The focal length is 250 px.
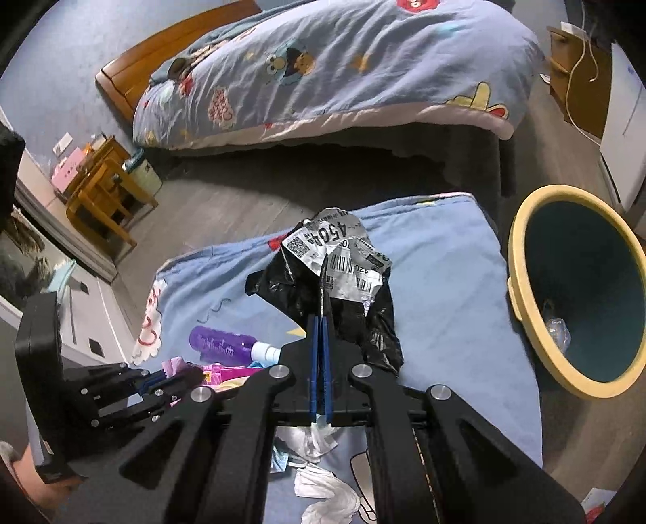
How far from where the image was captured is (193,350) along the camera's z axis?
278mm

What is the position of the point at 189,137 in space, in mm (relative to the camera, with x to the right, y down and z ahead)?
(-562, -549, 864)

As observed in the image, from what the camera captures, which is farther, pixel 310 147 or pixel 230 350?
pixel 310 147

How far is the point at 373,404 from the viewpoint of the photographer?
0.210 ft

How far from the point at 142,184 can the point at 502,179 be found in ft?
5.35

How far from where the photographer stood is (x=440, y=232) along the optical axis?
250 millimetres

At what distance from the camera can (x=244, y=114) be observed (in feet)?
1.98

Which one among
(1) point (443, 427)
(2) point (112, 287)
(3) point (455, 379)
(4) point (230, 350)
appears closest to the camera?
(1) point (443, 427)

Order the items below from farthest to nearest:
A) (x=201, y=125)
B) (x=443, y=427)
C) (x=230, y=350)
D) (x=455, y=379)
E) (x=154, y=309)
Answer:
(x=201, y=125), (x=154, y=309), (x=230, y=350), (x=455, y=379), (x=443, y=427)

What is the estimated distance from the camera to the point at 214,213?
2.805 feet

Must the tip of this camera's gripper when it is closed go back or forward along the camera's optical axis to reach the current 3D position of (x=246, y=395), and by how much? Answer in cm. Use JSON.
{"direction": "back", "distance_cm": 6.2}

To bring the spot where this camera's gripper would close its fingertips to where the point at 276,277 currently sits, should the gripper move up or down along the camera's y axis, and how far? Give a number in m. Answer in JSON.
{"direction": "up", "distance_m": 0.028}

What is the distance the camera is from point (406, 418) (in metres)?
0.06

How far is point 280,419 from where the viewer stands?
66mm

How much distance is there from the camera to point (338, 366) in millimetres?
84

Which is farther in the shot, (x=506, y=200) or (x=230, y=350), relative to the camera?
(x=506, y=200)

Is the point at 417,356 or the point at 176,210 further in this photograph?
the point at 176,210

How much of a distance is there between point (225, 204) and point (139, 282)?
0.49 meters

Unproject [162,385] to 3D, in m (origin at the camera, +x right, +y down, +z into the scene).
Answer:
(-0.125, 0.097, 0.151)

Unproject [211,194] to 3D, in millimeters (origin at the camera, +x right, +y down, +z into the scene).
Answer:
(-452, -291, 939)

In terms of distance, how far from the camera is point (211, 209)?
875mm

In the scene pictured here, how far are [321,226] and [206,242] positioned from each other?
0.71 metres

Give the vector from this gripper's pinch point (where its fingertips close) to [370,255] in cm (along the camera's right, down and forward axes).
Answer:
(3.1, -4.2, 2.5)

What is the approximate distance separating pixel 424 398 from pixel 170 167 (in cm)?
183.3

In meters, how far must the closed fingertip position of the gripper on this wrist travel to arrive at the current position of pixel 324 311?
0.01

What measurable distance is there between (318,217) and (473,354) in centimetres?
17.9

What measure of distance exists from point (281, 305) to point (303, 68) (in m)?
0.52
